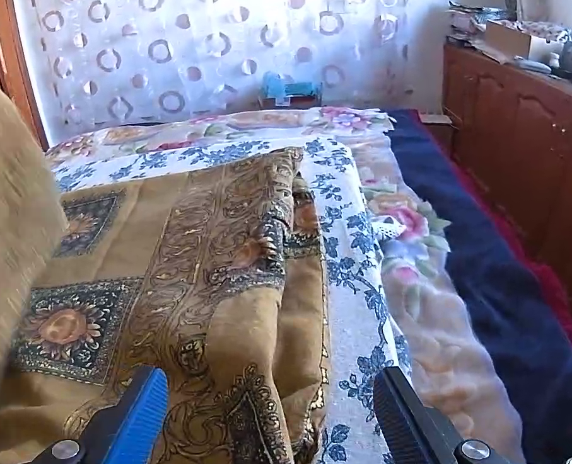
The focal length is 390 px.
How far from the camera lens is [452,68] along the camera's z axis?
6.026 feet

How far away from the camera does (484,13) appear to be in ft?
4.952

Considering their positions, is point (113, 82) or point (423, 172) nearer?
point (423, 172)

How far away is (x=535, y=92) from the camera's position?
1176 millimetres

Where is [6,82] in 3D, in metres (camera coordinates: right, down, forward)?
(-1.023, -0.591, 1.115)

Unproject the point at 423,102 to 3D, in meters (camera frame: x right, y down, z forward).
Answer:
(0.776, -0.745, 2.057)

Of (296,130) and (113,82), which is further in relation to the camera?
(113,82)

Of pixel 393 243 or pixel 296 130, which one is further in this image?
pixel 296 130

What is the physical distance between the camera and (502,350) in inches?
20.21

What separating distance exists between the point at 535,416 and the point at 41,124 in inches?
104.69

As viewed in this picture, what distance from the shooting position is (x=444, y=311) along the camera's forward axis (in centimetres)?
59.1

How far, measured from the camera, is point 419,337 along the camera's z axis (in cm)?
55.7

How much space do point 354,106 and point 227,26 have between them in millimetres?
805

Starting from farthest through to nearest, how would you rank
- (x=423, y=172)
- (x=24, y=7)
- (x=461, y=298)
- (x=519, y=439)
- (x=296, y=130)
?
(x=24, y=7), (x=296, y=130), (x=423, y=172), (x=461, y=298), (x=519, y=439)

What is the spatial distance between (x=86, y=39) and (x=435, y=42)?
75.60 inches

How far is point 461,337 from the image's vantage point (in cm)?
54.5

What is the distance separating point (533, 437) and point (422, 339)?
0.757 feet

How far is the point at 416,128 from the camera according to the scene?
1294mm

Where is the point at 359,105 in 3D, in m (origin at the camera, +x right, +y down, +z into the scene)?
(0.404, -0.701, 2.064)

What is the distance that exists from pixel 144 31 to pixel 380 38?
4.081 ft

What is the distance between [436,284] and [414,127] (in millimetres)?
816

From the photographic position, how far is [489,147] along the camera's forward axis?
159.2 cm

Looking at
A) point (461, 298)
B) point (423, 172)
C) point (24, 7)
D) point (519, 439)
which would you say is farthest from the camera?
point (24, 7)
